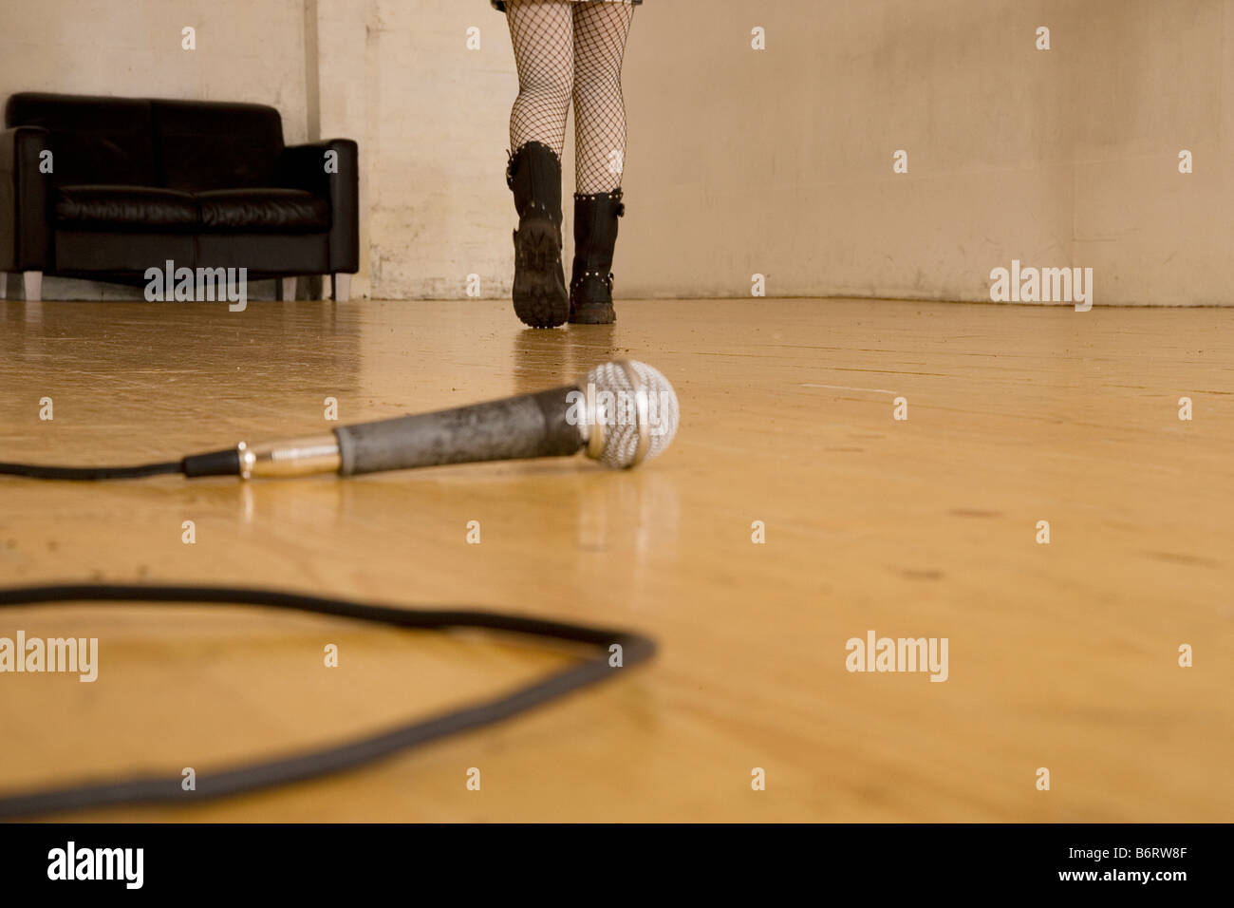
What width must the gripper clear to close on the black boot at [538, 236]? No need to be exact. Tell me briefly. About 0.1 m.
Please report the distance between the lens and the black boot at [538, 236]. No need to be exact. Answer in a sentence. That's 4.3 m.
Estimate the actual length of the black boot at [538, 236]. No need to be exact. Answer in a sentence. I make the black boot at [538, 236] about 0.4 m.
